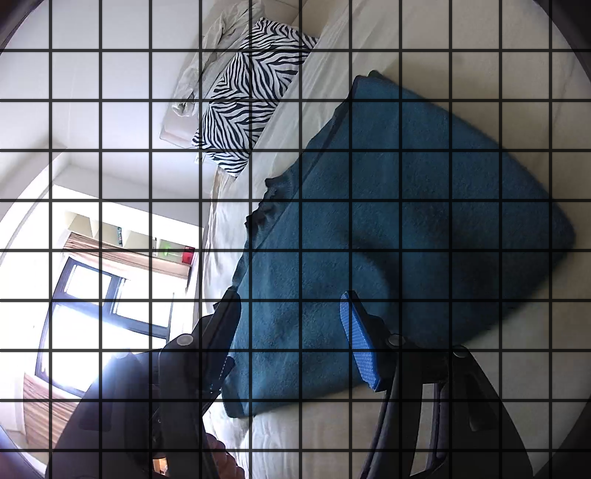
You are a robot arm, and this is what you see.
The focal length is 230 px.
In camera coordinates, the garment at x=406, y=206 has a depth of 122 mm.
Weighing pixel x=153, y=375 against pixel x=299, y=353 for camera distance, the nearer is pixel x=153, y=375.
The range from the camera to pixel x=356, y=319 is 90 mm.
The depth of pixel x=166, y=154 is 1806 mm.
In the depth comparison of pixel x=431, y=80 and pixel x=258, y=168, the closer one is pixel x=431, y=80.
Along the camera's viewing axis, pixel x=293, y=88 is 468 mm out.
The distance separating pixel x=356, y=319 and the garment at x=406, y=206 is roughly 74 mm.
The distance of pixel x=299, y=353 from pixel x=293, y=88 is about 542 mm.
